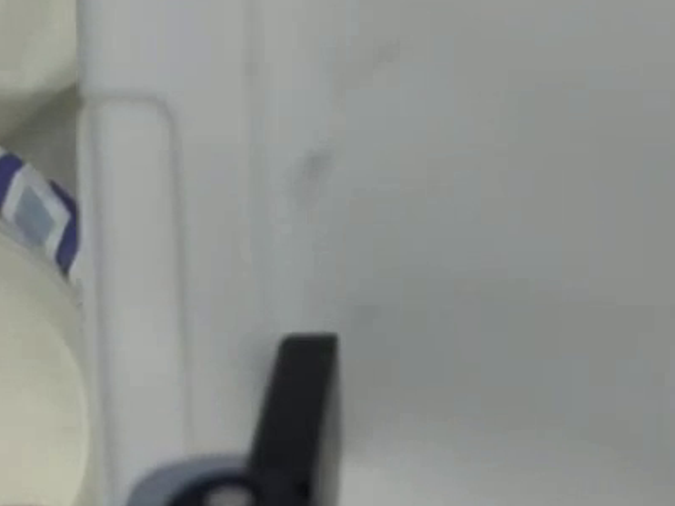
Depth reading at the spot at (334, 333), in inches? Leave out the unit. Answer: 7
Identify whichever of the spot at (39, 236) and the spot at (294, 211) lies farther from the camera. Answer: spot at (39, 236)
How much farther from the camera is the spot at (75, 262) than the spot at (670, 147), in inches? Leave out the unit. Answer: 4
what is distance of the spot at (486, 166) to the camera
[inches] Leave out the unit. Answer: 6
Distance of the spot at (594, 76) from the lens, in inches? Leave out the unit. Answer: 6
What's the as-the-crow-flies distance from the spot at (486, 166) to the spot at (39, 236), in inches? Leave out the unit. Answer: 5
